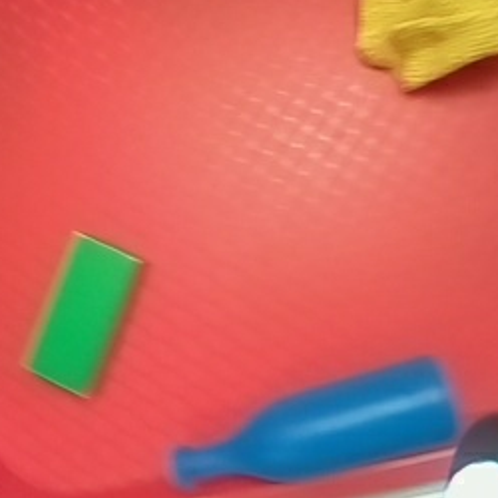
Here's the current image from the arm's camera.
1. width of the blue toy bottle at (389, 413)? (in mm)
32 millimeters
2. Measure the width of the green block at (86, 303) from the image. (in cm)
3.3 centimeters
